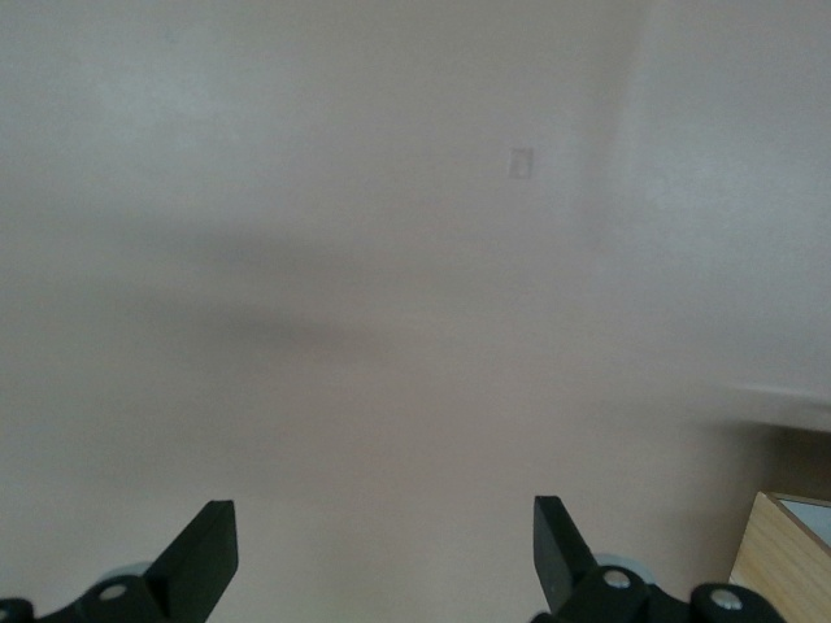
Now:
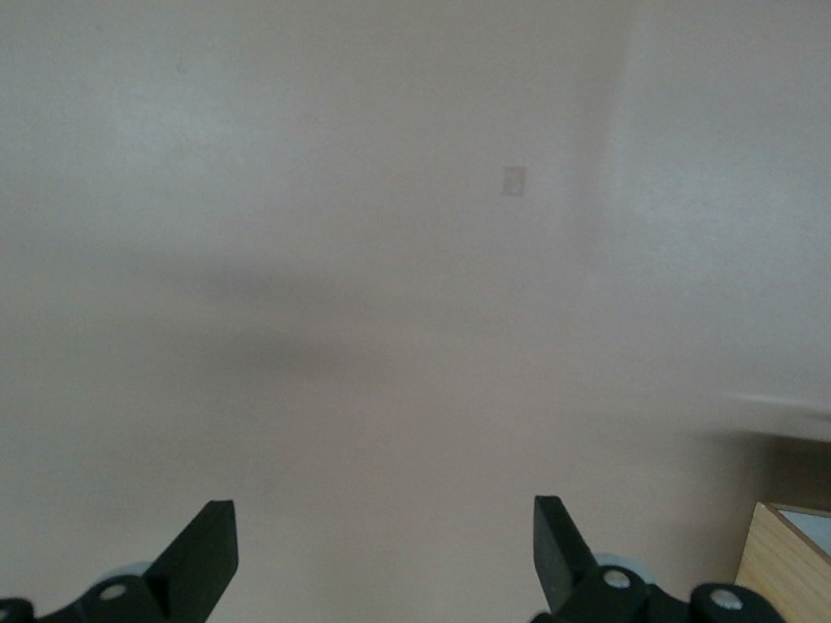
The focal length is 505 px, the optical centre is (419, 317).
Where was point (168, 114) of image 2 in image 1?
[157, 87]
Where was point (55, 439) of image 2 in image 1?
[47, 423]
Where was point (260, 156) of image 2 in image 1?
[255, 133]
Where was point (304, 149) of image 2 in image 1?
[302, 127]
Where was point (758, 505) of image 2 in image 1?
[759, 494]
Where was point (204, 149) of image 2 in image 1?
[196, 125]
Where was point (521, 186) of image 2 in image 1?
[528, 168]
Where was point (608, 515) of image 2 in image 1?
[608, 503]
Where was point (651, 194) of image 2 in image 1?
[663, 178]
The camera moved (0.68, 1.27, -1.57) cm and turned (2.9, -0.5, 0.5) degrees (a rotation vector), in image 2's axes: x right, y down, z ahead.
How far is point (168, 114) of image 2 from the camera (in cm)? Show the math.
Match in image 1: (157, 87)
Lens distortion: small
Corrected for the turn = (157, 87) rotated by (-2.9, 0.5, -0.5) degrees = (166, 120)
Disparity in y = 120 - 114 = 6 px, too small to triangulate
Depth by eye ~ 54.8 cm
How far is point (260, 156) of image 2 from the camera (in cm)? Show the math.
Match in image 1: (255, 133)
Lens distortion: small
Corrected for the turn = (255, 133) rotated by (-2.9, 0.5, -0.5) degrees = (261, 163)
Disparity in y = 163 - 156 = 7 px, too small to triangulate
Depth by eye ~ 54.7 cm
